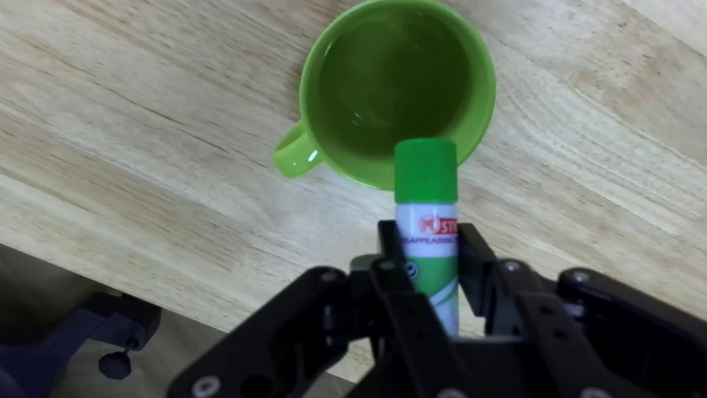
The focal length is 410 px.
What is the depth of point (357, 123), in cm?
26.8
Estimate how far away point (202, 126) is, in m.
0.288
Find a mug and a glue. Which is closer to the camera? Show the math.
Mug: at (399, 80), depth ≈ 26.0 cm
Glue: at (426, 155), depth ≈ 15.9 cm
Compare the depths: 15.9 < 26.0
Answer: glue
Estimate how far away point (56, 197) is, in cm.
32.1
